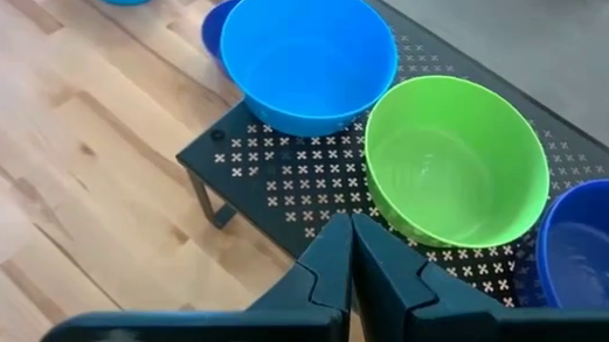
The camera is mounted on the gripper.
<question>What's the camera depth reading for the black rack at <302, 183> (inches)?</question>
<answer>Somewhere near 10.3 in.</answer>
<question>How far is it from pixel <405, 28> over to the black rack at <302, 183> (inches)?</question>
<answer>approx 7.1 in</answer>
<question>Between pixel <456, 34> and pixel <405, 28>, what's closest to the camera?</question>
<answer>Pixel <405, 28>.</answer>
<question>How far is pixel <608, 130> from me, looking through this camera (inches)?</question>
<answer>Around 62.9 in.</answer>
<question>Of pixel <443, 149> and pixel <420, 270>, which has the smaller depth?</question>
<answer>Pixel <420, 270>.</answer>
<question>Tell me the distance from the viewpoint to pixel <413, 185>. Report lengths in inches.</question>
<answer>Maybe 10.6 in.</answer>
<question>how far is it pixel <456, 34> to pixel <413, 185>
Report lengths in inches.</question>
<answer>Just about 69.2 in.</answer>
